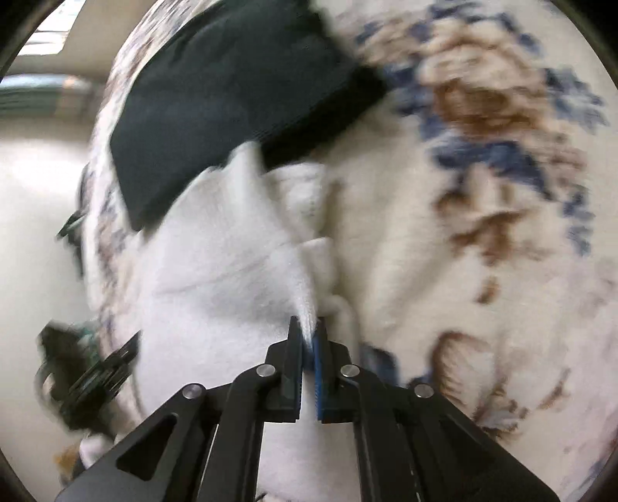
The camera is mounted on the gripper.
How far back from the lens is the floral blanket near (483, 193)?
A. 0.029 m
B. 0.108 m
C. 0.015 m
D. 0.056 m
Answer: B
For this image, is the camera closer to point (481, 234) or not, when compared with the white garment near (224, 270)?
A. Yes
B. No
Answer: A
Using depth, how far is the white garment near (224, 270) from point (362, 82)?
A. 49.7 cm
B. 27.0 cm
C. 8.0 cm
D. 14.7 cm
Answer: D
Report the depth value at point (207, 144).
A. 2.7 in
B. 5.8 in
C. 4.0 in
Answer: B
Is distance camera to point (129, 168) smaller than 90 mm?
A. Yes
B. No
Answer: B
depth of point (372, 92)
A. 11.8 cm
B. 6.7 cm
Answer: A
